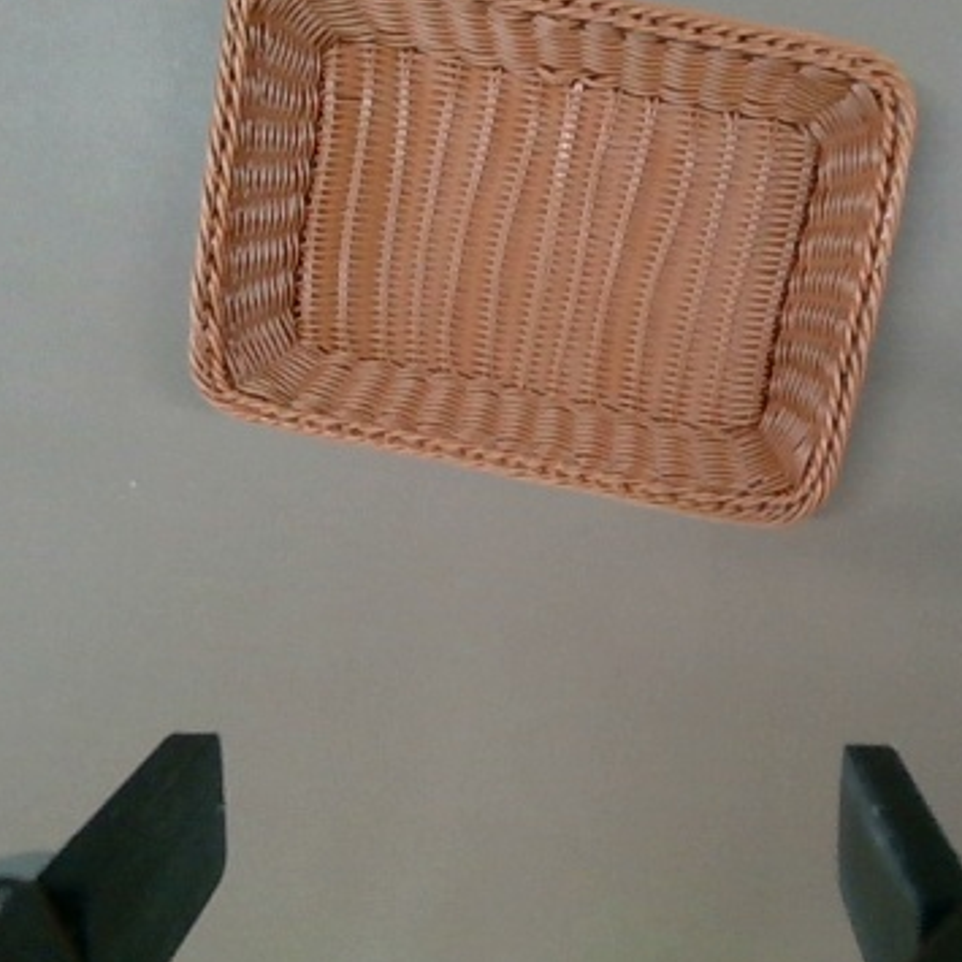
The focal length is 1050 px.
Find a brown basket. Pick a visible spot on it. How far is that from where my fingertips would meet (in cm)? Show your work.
Where the fingertips would meet: at (533, 801), depth ≈ 16.4 cm
Brown basket: at (551, 231), depth ≈ 58.4 cm
Ahead = object depth - fingertip depth = 58.4 - 16.4 = 42.0 cm
Right of the fingertips ≈ -1.6 cm
Down from the fingertips ≈ -15.8 cm
Distance = √(ahead² + right² + down²) = √(42.0² + (-1.6)² + (-15.8)²) = 44.9 cm
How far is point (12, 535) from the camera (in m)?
0.632
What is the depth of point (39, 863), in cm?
67.2
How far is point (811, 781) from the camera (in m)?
0.641
